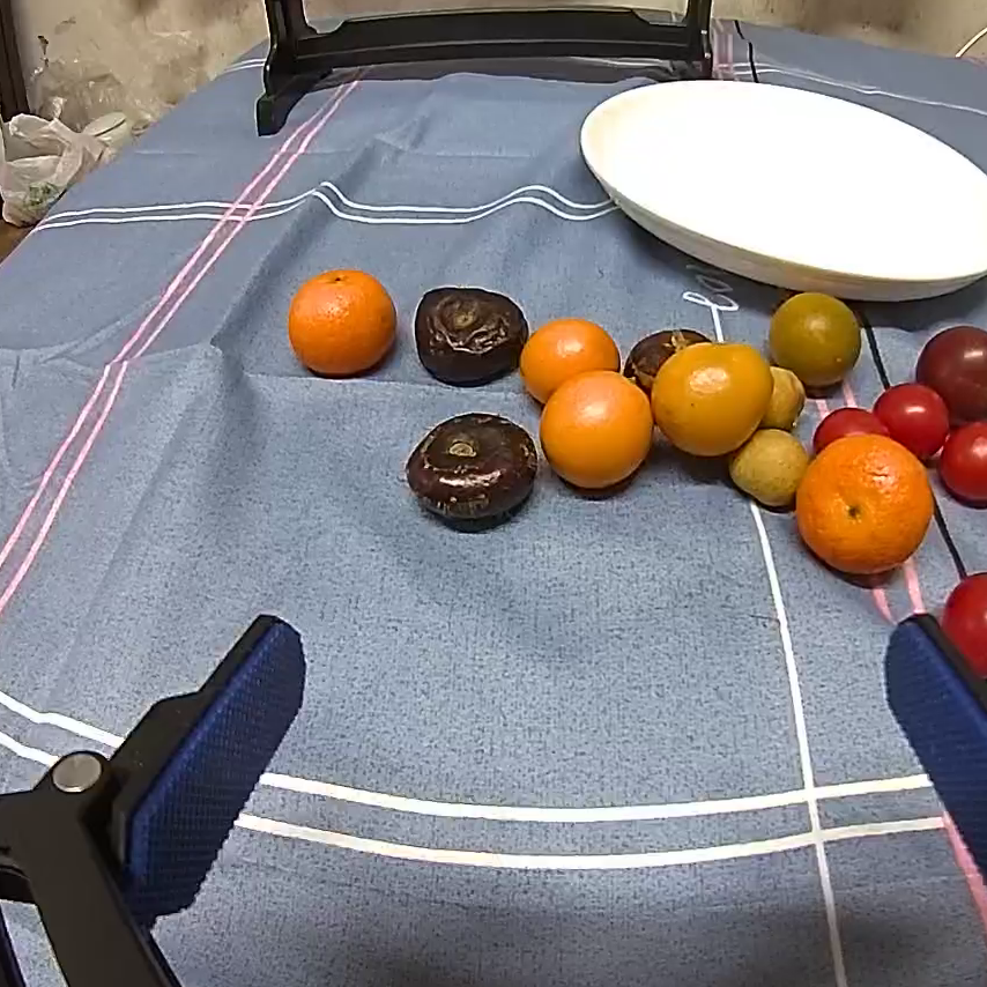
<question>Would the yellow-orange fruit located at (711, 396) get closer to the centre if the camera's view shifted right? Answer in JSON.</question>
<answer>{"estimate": "yes"}</answer>
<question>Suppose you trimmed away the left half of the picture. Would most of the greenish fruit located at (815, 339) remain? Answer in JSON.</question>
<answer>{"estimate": "yes"}</answer>
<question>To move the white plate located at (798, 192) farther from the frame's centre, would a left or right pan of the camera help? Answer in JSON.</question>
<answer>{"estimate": "left"}</answer>
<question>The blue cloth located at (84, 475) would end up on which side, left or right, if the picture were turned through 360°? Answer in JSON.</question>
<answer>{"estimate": "left"}</answer>
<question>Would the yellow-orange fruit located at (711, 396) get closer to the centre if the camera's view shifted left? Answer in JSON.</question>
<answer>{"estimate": "no"}</answer>
